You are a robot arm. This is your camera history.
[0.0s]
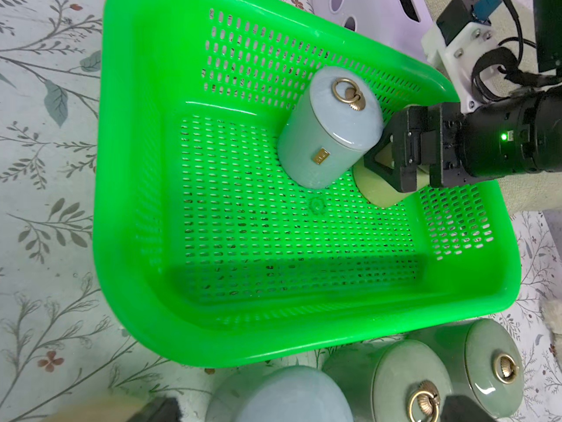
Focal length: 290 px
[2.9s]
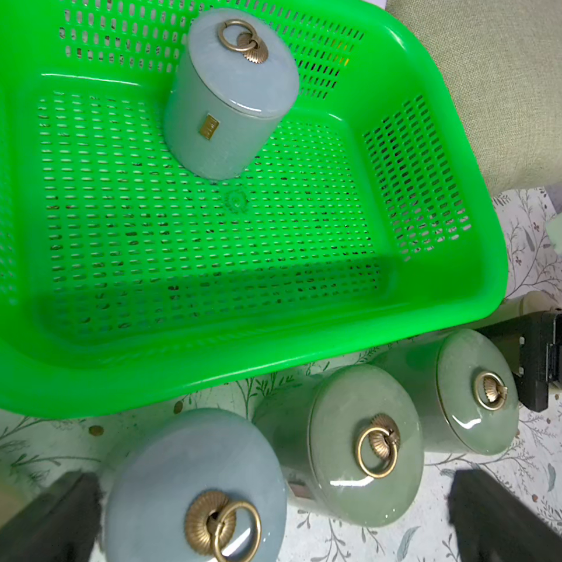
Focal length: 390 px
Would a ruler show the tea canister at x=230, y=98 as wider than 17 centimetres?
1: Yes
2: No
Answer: 2: No
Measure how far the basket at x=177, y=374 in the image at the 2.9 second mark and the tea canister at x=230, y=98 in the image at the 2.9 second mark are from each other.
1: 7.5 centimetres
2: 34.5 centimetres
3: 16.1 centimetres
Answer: 3: 16.1 centimetres
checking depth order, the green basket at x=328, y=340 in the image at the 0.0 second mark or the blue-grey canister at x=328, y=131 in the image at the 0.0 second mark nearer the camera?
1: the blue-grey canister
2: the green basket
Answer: 2: the green basket
